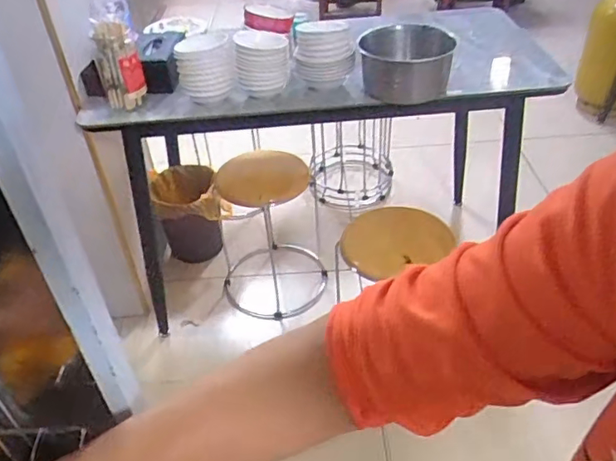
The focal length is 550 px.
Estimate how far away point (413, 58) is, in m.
1.285
